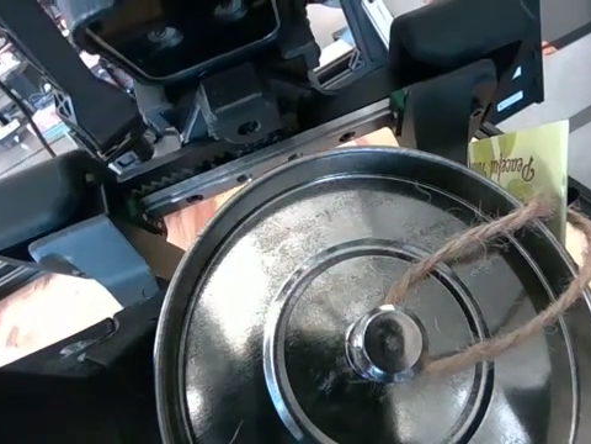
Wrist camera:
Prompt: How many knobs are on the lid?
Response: There is one knob on the lid.

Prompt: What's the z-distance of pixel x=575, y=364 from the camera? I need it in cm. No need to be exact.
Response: 7

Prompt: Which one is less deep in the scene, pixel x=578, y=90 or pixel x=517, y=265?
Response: pixel x=517, y=265

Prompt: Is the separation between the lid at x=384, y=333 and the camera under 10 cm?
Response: yes

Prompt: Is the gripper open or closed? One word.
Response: Open

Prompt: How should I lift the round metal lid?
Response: Grip it by the small knob in the middle and lift it straight up, keeping clear of the twine.

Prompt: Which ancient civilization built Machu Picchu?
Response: Machu Picchu was built by the Inca in the 15th century.

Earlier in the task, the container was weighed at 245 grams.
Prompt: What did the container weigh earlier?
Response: 245 grams

